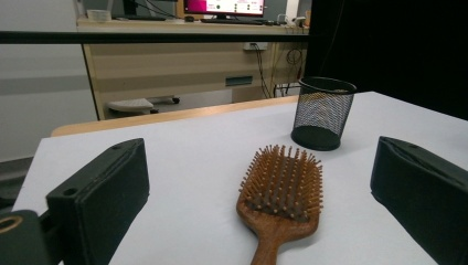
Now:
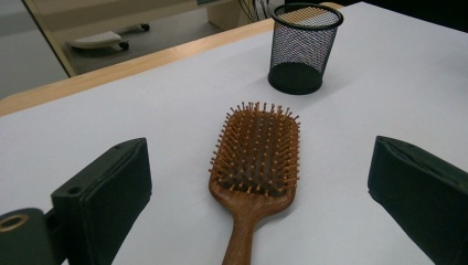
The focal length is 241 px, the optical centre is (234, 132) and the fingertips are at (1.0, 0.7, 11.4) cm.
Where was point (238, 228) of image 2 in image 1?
[264, 243]
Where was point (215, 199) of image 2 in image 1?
[242, 218]
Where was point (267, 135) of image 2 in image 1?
[293, 171]
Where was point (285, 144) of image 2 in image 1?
[309, 180]
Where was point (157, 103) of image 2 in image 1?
[190, 142]
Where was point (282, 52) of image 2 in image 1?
[305, 112]
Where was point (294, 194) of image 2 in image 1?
[317, 223]
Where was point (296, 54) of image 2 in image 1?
[317, 117]
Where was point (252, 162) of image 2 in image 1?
[278, 190]
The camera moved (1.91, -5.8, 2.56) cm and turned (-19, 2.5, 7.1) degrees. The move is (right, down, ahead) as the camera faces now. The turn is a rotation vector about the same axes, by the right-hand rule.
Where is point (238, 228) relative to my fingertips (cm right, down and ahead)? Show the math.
In image 1: (264, 243)
Lens distortion: small
With the camera's turn undone = (264, 243) rotated by (19, -2.5, -7.1) degrees = (259, 153)
Disparity in y = 153 − 228 = -75 px
Pixels from centre = 153 − 132 = 21 px
Depth = (focal length × move down − pixels from centre × move ahead) ÷ disparity = (241 × (-5.8) − 21 × 2.56) ÷ (-75) = (-1397.8 − 53.76) ÷ (-75) = -1451.56 ÷ (-75) = 19.4 cm
Right of the camera = (x − centre x) × depth ÷ focal length = (238 − 234) × 19.4 ÷ 241 = 0.3 cm
Down from the camera = (y − centre y) × depth ÷ focal length = (228 − 132) × 19.4 ÷ 241 = 7.7 cm
From the fingertips = (right, down, depth) − fingertips = (0.3, 7.7, 19.4) − (1.0, 0.7, 11.4) = (-0.7, 7.0, 8.0) cm
Between the fingers? no
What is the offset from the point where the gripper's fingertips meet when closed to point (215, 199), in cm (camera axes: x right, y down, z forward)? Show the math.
In image 1: (242, 218)
Lens distortion: small
With the camera's turn undone = (242, 218) rotated by (19, -2.5, -7.1) degrees = (236, 134)
Disparity in y = 134 − 199 = -65 px
Pixels from centre = 134 − 132 = 2 px
Depth = (focal length × move down − pixels from centre × move ahead) ÷ disparity = (241 × (-5.8) − 2 × 2.56) ÷ (-65) = (-1397.8 − 5.12) ÷ (-65) = -1402.92 ÷ (-65) = 21.6 cm
Right of the camera = (x − centre x) × depth ÷ focal length = (215 − 234) × 21.6 ÷ 241 = -1.7 cm
Down from the camera = (y − centre y) × depth ÷ focal length = (199 − 132) × 21.6 ÷ 241 = 6.0 cm
From the fingertips = (right, down, depth) − fingertips = (-1.7, 6.0, 21.6) − (1.0, 0.7, 11.4) = (-2.7, 5.3, 10.2) cm
Between the fingers? no
